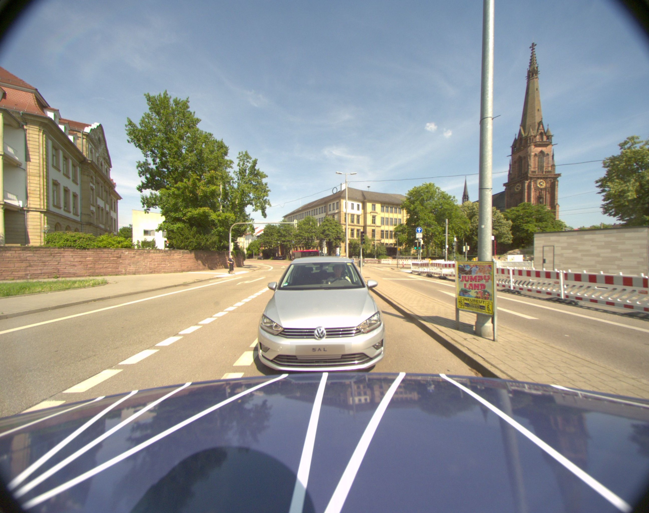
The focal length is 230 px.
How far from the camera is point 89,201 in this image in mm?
33213

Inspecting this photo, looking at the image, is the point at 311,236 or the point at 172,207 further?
the point at 311,236

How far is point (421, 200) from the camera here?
5725 centimetres

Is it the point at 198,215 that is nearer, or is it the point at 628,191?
the point at 198,215

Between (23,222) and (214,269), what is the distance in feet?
57.9

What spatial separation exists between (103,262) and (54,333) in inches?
649

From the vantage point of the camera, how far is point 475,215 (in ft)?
198

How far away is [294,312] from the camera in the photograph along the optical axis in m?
3.17

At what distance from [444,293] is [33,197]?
3738cm

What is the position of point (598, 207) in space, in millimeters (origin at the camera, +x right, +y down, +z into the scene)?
(44677, -8402, 37283)

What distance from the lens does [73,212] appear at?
2989 centimetres

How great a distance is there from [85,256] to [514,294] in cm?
2701

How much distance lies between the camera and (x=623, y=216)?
35583 mm

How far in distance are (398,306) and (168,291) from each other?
12176 mm

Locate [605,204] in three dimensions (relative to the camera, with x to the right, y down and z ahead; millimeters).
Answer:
(44744, -8684, 36467)

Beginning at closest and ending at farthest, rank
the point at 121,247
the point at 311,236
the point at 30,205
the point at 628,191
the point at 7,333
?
the point at 7,333 → the point at 121,247 → the point at 30,205 → the point at 628,191 → the point at 311,236

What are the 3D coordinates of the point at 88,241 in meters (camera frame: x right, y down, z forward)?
(-18.22, -1.37, 17.47)

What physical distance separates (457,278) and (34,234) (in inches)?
1443

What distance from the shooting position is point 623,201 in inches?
1338

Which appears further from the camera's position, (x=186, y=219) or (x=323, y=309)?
(x=186, y=219)

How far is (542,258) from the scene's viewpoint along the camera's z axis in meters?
12.6

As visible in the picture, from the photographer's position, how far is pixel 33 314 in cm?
702

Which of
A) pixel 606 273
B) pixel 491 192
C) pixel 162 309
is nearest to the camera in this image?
pixel 491 192
